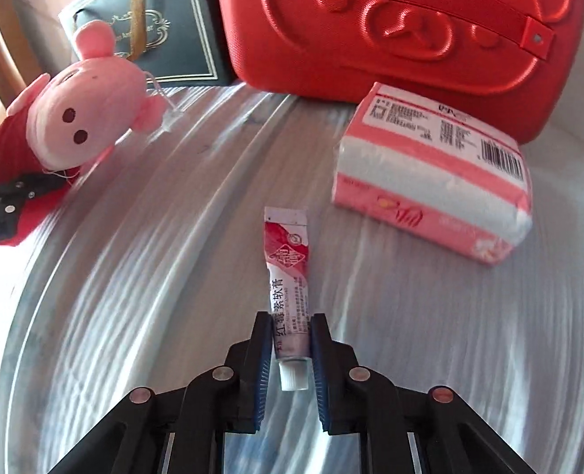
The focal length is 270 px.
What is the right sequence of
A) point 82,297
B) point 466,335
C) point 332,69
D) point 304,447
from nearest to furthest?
point 304,447 → point 466,335 → point 82,297 → point 332,69

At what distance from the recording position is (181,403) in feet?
0.211

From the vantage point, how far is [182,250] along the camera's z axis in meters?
0.168

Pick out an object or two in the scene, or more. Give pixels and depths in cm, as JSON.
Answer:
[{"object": "pink-and-white tissue pack", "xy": [435, 178], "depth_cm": 13.4}, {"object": "grey-white striped bed cover", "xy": [128, 284], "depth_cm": 15.8}, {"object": "red-and-white ointment tube", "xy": [290, 284], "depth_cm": 13.3}]

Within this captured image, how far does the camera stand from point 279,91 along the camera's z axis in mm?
228

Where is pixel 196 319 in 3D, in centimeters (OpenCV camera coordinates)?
(-5.5, 4.7, 14.5)

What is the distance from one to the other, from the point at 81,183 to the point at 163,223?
13.7 centimetres

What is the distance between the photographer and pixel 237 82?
0.274 m

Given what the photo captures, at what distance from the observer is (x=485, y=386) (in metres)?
0.112

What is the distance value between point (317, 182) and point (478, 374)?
16.4cm

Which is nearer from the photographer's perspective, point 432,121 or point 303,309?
point 303,309

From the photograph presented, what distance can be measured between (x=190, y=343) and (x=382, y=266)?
11.9 centimetres

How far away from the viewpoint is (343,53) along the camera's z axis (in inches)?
6.87

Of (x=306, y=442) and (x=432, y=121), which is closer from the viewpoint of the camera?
(x=306, y=442)

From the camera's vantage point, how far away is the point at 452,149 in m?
0.136

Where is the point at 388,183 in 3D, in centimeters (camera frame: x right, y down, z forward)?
(5.5, -3.1, 14.9)

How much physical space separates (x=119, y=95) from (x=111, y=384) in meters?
0.198

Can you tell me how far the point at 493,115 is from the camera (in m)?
0.170
